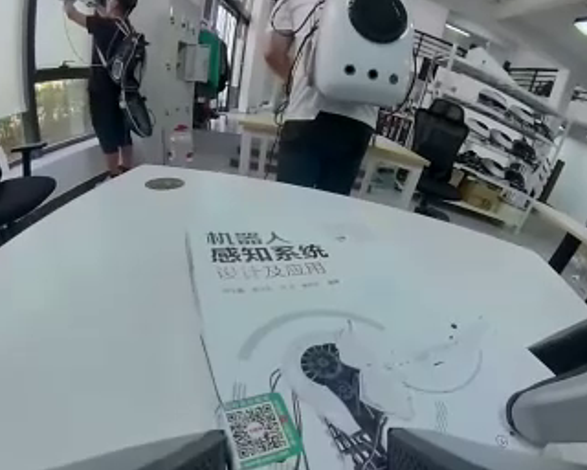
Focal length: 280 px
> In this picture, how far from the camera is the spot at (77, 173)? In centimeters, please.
213.4 cm, roughly.
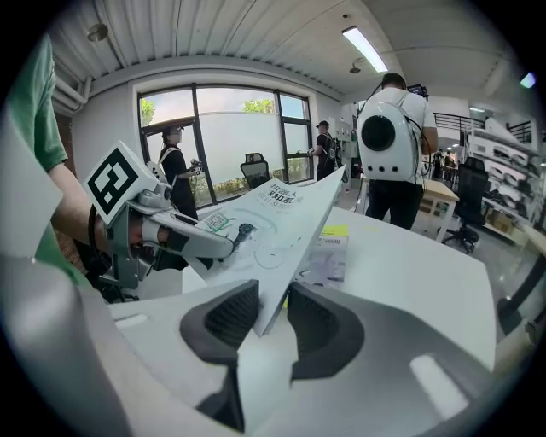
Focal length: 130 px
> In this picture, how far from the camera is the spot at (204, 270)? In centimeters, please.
14.2 cm, roughly.
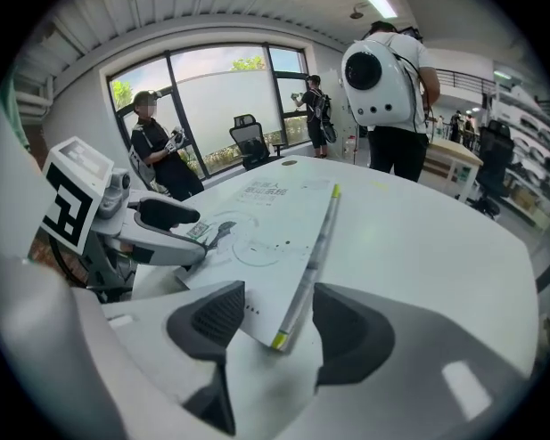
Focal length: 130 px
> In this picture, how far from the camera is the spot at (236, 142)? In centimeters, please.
165.2 cm, roughly.
